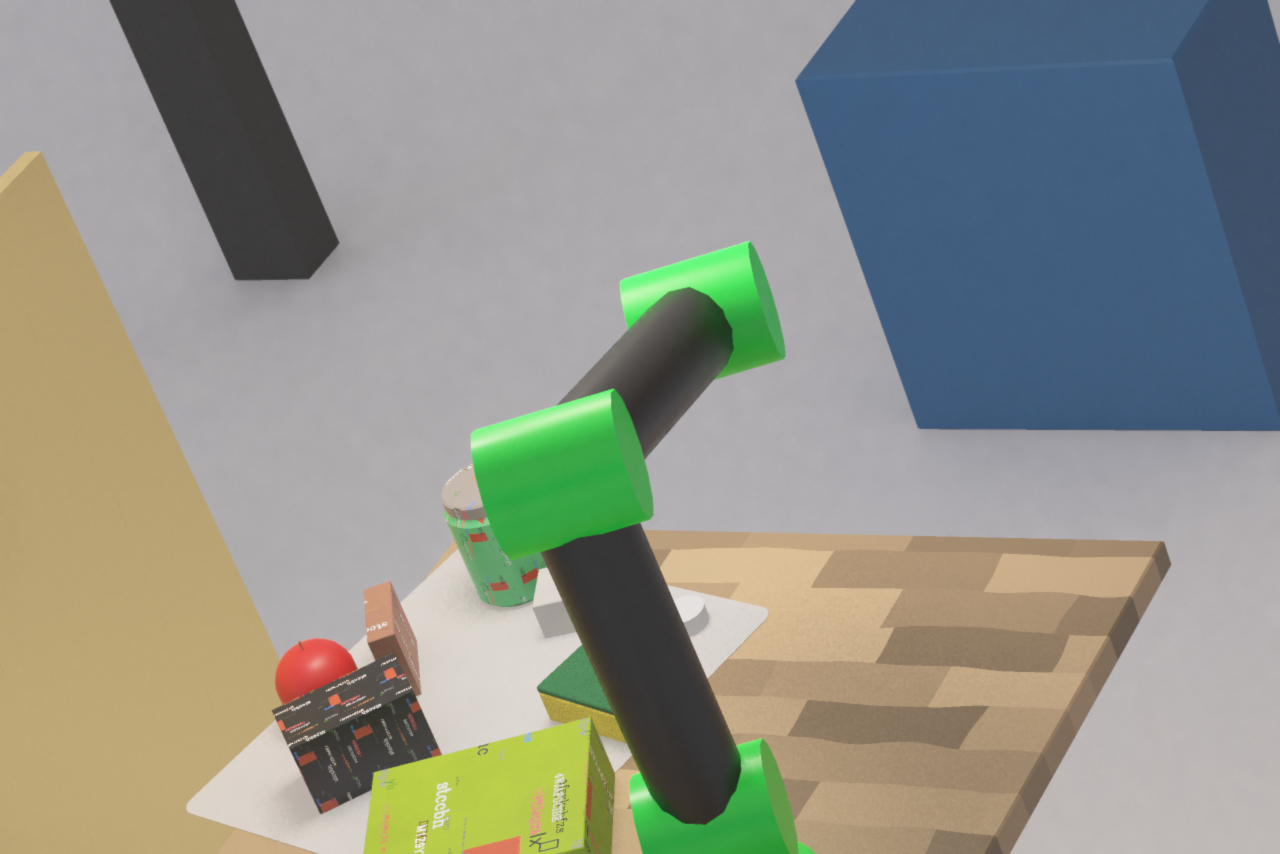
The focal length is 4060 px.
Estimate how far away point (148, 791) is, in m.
3.98
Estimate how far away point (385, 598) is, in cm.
368.5
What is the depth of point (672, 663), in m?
3.05
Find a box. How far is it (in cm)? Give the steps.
Position in the image: (355, 731)
Opposite edges: (296, 762), (418, 704)
Apparent span = √((418 − 296)² + (762 − 704)²) = 135 px
Real span ≈ 11.7 cm
Depth = focal length × real span / apparent span = 4060 × 11.7 / 135 = 351.9 cm
